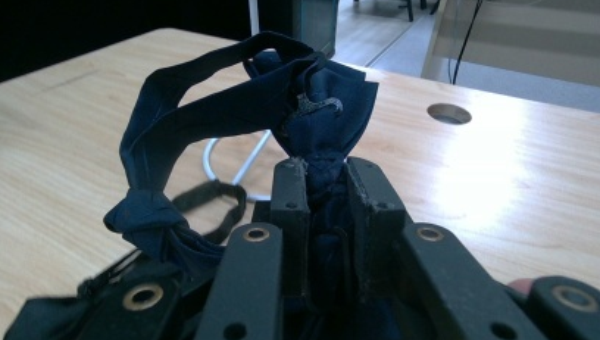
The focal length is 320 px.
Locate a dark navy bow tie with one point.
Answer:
(312,103)

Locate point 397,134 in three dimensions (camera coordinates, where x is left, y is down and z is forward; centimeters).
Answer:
(-10.3, -3.7, 33.8)

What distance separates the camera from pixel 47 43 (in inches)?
38.92

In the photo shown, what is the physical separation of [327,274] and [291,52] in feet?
0.33

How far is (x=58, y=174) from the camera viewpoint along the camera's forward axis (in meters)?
0.29

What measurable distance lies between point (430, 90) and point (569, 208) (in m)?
0.22

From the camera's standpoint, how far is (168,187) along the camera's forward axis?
0.28m

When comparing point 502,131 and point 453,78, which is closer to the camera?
point 502,131

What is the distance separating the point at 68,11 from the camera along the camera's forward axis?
3.323 feet

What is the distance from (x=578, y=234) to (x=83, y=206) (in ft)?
1.26

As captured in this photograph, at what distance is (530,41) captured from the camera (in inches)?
46.99

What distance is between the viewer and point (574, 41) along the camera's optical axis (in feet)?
3.74

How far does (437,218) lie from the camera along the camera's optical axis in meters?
0.25

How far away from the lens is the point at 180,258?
123mm

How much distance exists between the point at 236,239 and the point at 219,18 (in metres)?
1.53

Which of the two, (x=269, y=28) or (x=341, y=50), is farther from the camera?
(x=341, y=50)

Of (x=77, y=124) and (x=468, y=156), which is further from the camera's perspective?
(x=77, y=124)

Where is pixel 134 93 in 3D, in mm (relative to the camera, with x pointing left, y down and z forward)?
(213, -98, 408)
